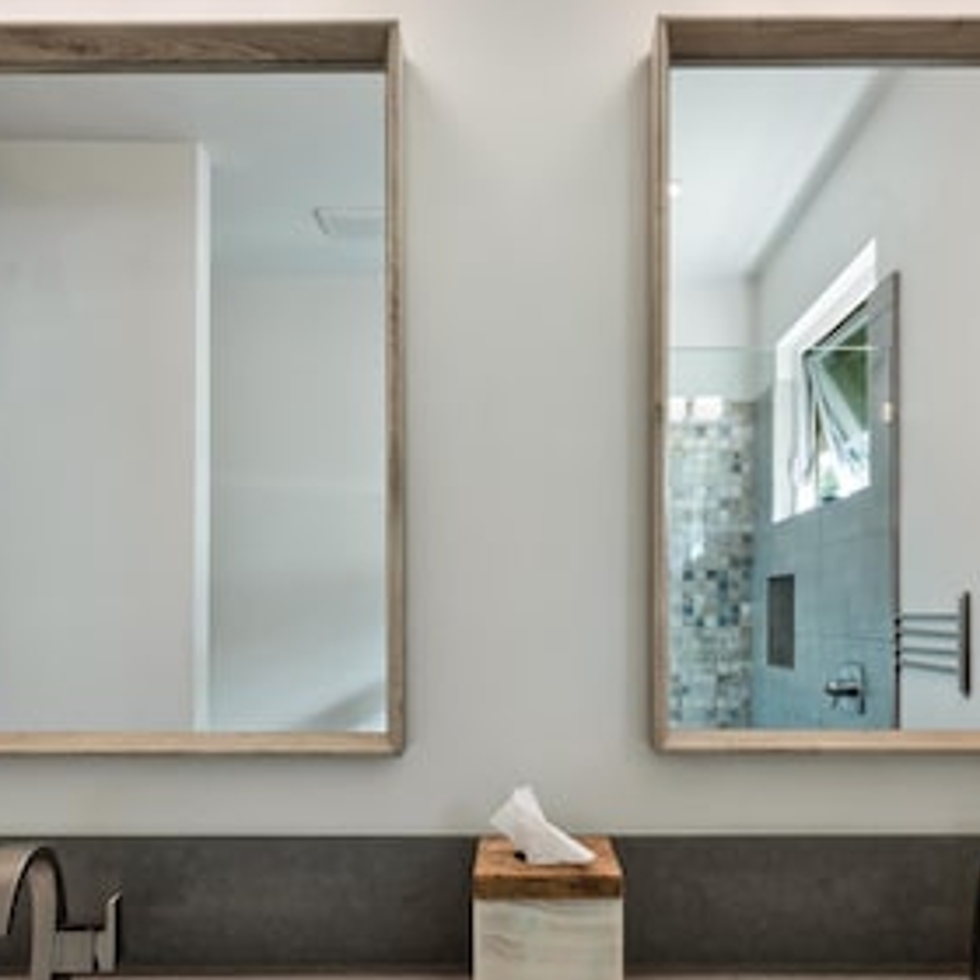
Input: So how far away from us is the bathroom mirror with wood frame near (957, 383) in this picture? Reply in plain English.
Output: The depth of the bathroom mirror with wood frame near (957, 383) is 116.0 centimetres.
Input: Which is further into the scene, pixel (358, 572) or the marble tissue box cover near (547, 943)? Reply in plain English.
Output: Of pixel (358, 572) and the marble tissue box cover near (547, 943), the one farther from the camera is pixel (358, 572).
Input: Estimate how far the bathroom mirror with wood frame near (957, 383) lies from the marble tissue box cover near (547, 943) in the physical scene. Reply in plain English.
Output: The estimated distance from the bathroom mirror with wood frame near (957, 383) to the marble tissue box cover near (547, 943) is 63.9 centimetres.
